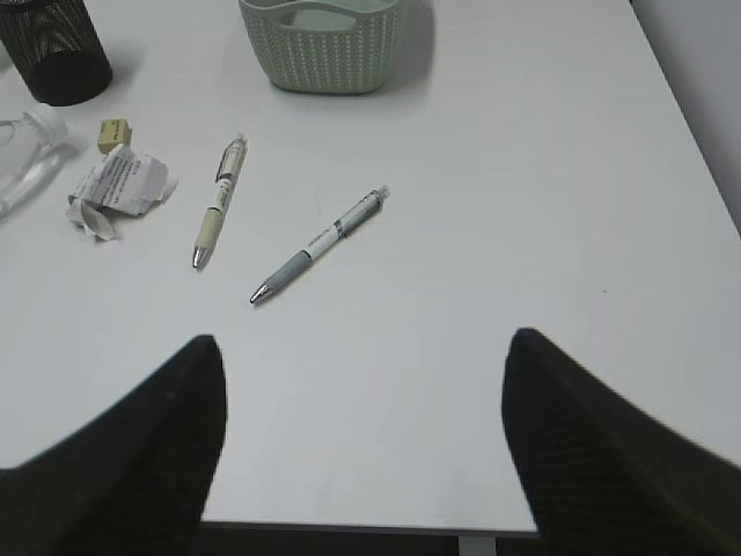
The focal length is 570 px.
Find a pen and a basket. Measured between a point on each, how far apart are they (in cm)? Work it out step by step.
Pen: pixel (372, 203), depth ≈ 44.0 cm
Basket: pixel (336, 46), depth ≈ 48.3 cm
Difference across the image ≈ 13.9 cm
Depth difference = 48.3 - 44.0 = 4.3 cm
Distance = sqrt(difference across the image^2 + depth difference^2) = sqrt(13.9^2 + 4.3^2) = 14.5 cm
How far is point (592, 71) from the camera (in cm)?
54.9
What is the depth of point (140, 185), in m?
0.436
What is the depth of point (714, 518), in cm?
6.0
